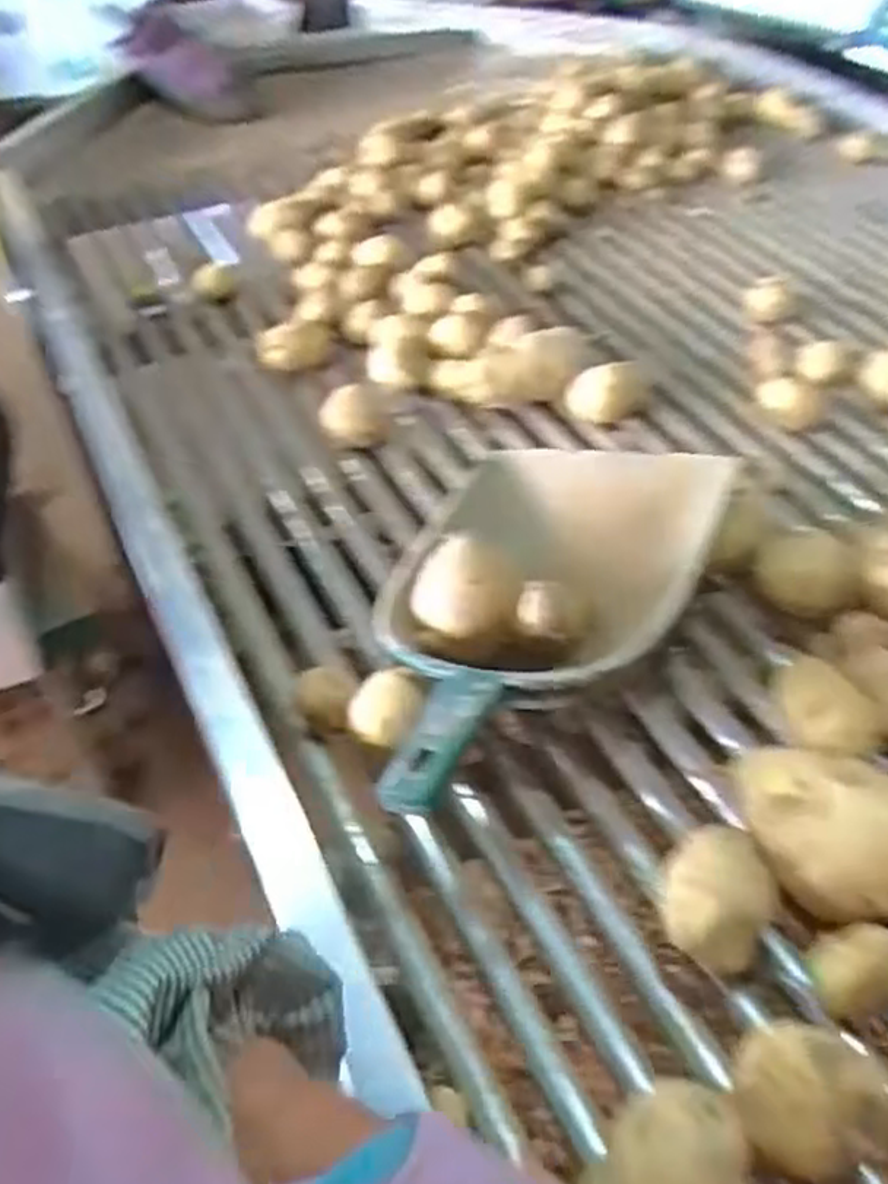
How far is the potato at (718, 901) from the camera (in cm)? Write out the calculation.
Edges: (718, 825), (718, 977)
Physical size ≈ 7.4 cm
Size in pixels = 977 − 825 = 152 px
Focal length ≈ 990 px
Distance from the camera = focal length × physical size ÷ size in pixels = 990 × 7.4 ÷ 152 = 48.2 cm
